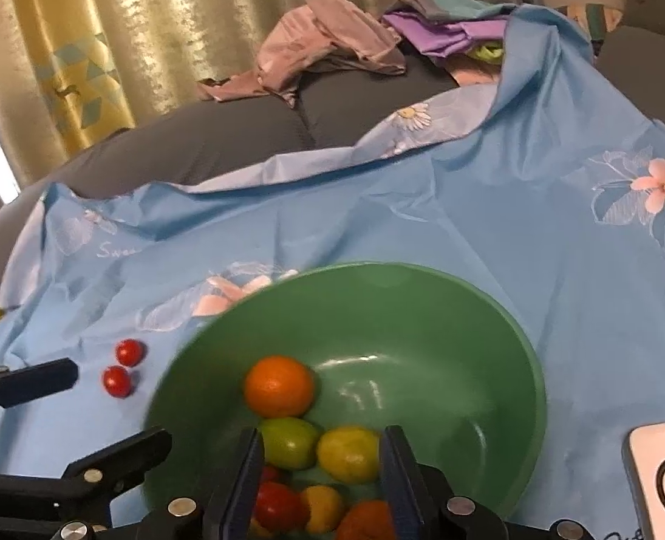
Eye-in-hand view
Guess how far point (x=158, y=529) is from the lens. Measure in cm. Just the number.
5.7

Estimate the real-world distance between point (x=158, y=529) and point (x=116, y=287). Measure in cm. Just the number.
49.1

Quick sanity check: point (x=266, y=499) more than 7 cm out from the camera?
Yep

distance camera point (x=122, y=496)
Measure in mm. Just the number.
205

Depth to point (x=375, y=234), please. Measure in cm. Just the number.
42.4

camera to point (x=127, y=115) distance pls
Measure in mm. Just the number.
933

